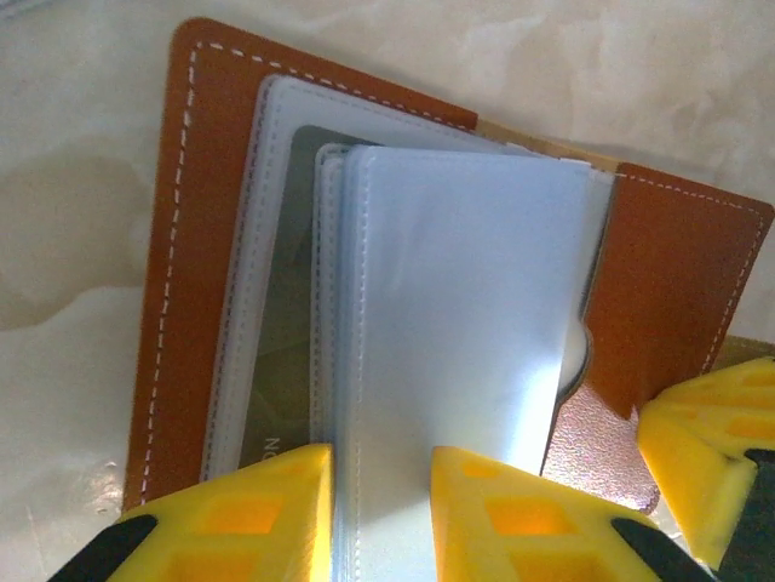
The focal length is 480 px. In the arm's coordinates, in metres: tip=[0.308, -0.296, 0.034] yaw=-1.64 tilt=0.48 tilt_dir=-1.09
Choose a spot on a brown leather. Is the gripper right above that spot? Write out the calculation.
Brown leather: pixel (219, 61)
Spot straight below the gripper: (383, 469)
Gap right in the image ≈ -0.024 m
Gap up in the image ≈ 0.076 m
Image right, in the arm's axes = (cos(yaw), sin(yaw)) = (cos(-1.64), sin(-1.64)) = (-0.069, -0.998)
Image up, in the arm's axes = (-sin(yaw), cos(yaw)) = (0.998, -0.069)
Move = gap right × image right + gap up × image up = -0.024 × (-0.069, -0.998) + 0.076 × (0.998, -0.069) = (0.078, 0.019) m
Goal = tip + move = (0.308, -0.296) + (0.078, 0.019) = (0.386, -0.277) m
Distance to move = √(0.078² + 0.019²) = 0.080 m
Lined up (within 0.02 m)? 0.080 ≥ 0.02, so no
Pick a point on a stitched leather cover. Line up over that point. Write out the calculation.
Stitched leather cover: pixel (673, 275)
Spot straight below the gripper: (383, 469)
Gap right in the image ≈ 0.093 m
Gap up in the image ≈ 0.032 m
Image right, in the arm's axes = (cos(yaw), sin(yaw)) = (cos(-1.64), sin(-1.64)) = (-0.069, -0.998)
Image up, in the arm's axes = (-sin(yaw), cos(yaw)) = (0.998, -0.069)
Move = gap right × image right + gap up × image up = 0.093 × (-0.069, -0.998) + 0.032 × (0.998, -0.069) = (0.026, -0.095) m
Goal = tip + move = (0.308, -0.296) + (0.026, -0.095) = (0.334, -0.391) m
Distance to move = √(0.026² + (-0.095)²) = 0.098 m
Lined up already (within 0.02 m)? 0.098 ≥ 0.02, so no
